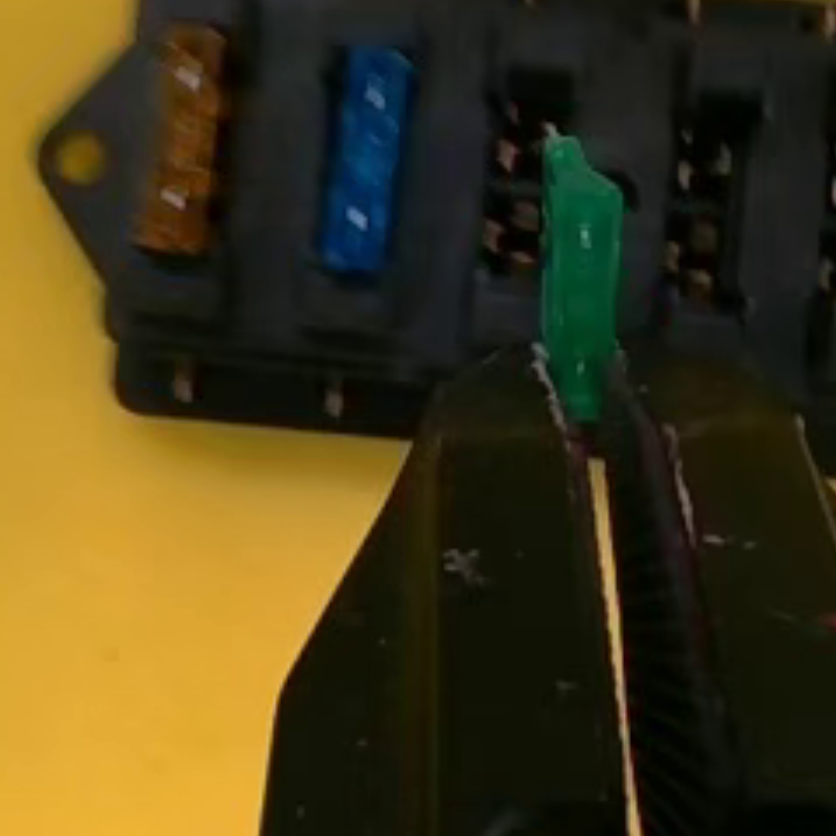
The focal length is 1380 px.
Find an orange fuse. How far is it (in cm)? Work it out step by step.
Position in the image: (180, 141)
Opposite edges: (169, 258), (200, 25)
Apparent size = sqrt((200 - 169)**2 + (258 - 25)**2) = 235 px
Physical size ~ 2.2 cm
Depth = focal length * physical size / apparent size = 1380 * 2.2 / 235 = 12.9 cm
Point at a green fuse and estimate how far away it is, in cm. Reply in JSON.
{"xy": [578, 281], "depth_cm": 10.2}
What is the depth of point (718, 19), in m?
0.15
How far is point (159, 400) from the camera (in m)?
0.14
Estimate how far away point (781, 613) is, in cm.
6.6
